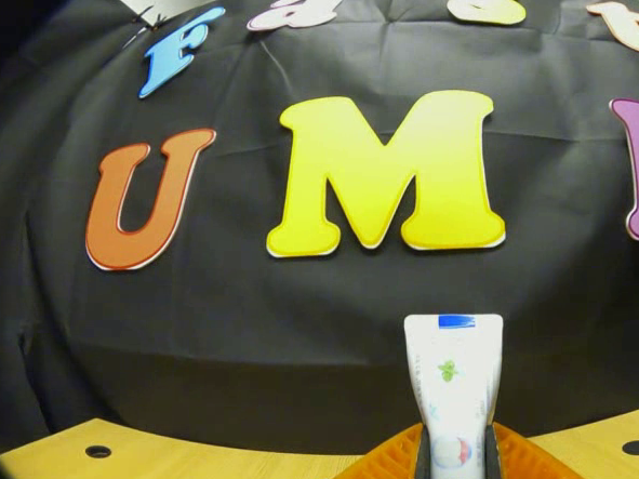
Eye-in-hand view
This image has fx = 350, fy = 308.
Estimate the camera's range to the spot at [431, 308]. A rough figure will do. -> Close to 43 cm.
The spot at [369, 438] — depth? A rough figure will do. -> Depth: 41 cm.
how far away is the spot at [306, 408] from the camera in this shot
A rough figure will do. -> I'd say 43 cm.
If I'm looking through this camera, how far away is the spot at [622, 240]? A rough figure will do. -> Somewhere near 38 cm.
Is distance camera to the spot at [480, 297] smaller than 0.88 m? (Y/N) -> Y
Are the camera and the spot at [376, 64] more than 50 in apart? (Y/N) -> N
